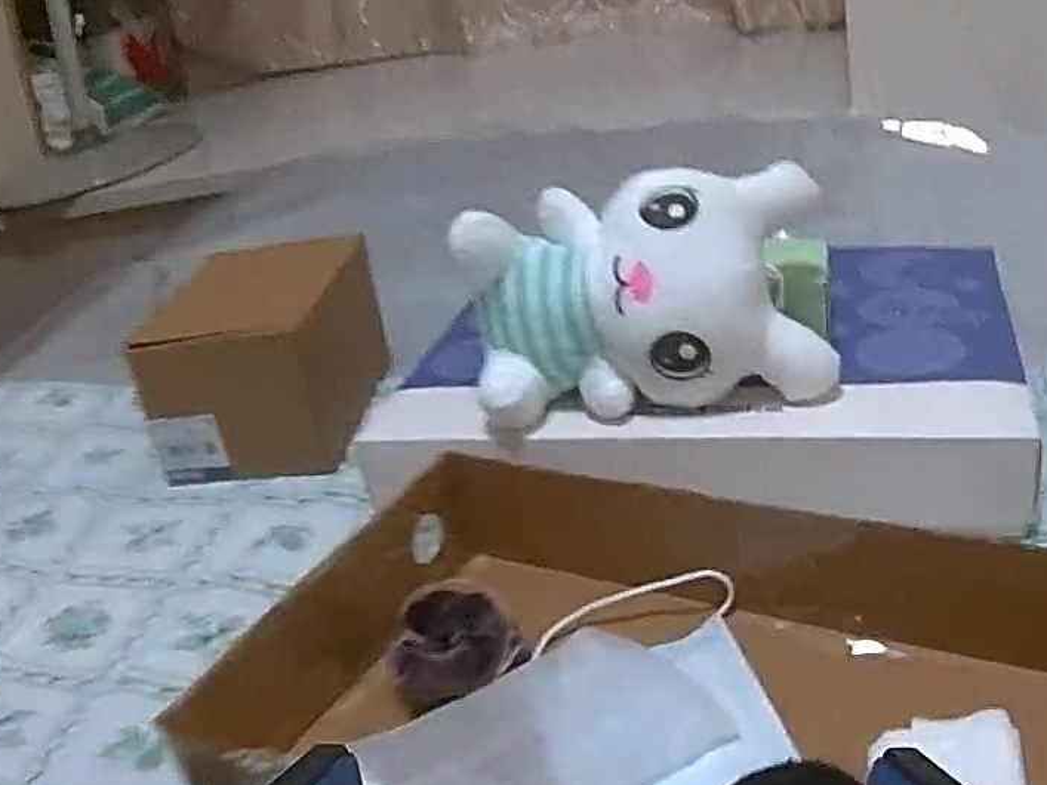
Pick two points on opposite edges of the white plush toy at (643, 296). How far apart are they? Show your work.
Real size ~ 11.6 cm
Opposite edges: (631, 178), (654, 403)
Size in pixels = sqrt((654 - 631)**2 + (403 - 178)**2) = 226 px
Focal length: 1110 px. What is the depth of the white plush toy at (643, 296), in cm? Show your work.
Distance from the camera = focal length * real size / size in pixels = 1110 * 11.6 / 226 = 57.0 cm
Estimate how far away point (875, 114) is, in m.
1.283
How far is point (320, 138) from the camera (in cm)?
155.3
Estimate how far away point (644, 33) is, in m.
1.961
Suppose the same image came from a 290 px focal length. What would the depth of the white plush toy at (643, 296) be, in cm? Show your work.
Distance from the camera = focal length * real size / size in pixels = 290 * 11.6 / 226 = 14.9 cm
